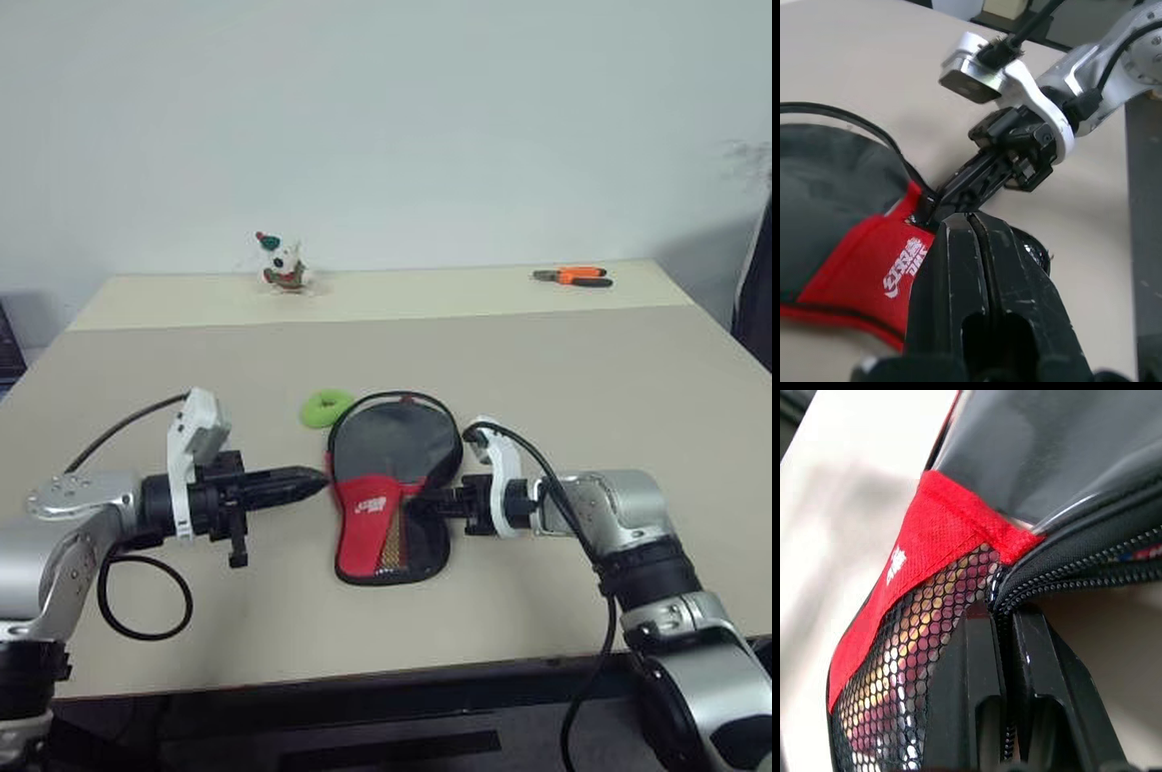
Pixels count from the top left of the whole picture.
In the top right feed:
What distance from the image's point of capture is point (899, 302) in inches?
7.49

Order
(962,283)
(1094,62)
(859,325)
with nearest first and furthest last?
1. (962,283)
2. (859,325)
3. (1094,62)

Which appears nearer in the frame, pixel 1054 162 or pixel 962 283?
pixel 962 283

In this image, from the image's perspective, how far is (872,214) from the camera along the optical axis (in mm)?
236

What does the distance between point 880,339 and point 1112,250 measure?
0.674 feet

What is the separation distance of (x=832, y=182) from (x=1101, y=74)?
0.217 metres

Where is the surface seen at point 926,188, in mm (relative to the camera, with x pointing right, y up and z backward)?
(-37, 2, -271)

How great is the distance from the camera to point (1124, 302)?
255 millimetres

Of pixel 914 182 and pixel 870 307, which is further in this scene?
pixel 914 182

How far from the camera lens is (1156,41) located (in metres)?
0.242

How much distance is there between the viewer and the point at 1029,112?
23.4cm

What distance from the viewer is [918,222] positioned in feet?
0.806

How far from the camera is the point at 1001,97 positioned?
0.240 metres

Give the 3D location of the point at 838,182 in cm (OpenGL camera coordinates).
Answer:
(-10.3, 0.7, -25.2)

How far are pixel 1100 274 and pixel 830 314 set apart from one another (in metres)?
0.201

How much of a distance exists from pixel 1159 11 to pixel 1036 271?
249 mm

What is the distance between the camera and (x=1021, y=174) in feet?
0.817
